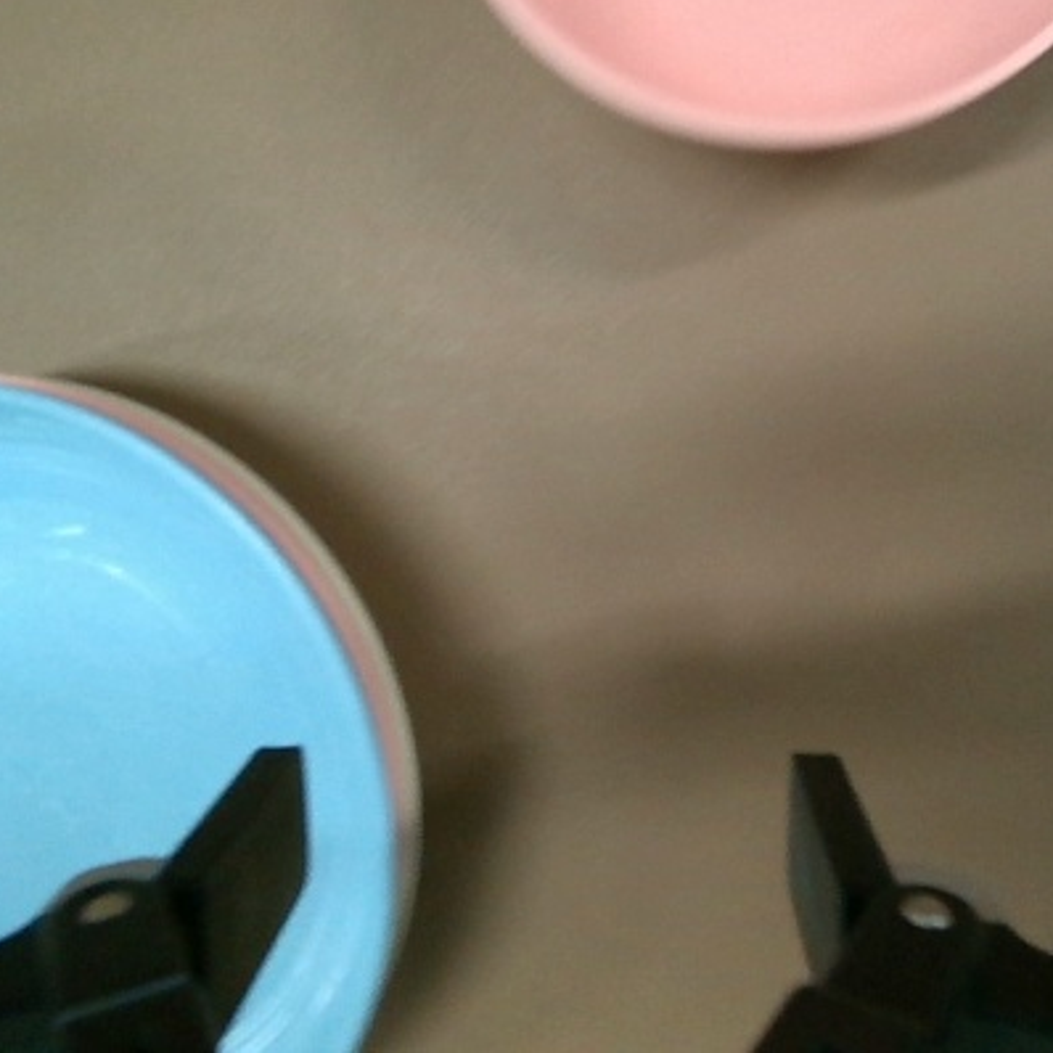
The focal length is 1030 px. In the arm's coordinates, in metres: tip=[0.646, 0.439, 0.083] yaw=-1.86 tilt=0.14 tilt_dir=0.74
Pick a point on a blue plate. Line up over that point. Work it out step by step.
Blue plate: pixel (38, 641)
Going straight down, the gripper lands at: (620, 649)
Offset right in the image: about -0.147 m
Offset up in the image: about 0.002 m
Image right, in the arm's axes = (cos(yaw), sin(yaw)) = (cos(-1.86), sin(-1.86)) = (-0.285, -0.958)
Image up, in the arm's axes = (-sin(yaw), cos(yaw)) = (0.958, -0.285)
Move = offset right * image right + offset up * image up = -0.147 * (-0.285, -0.958) + 0.002 * (0.958, -0.285) = (0.044, 0.140) m
Goal = tip + move = (0.646, 0.439) + (0.044, 0.140) = (0.690, 0.579) m
Length of the move = sqrt(0.044^2 + 0.140^2) = 0.147 m
Lined up before the move (within 0.02 m)? 0.147 >= 0.02, so no
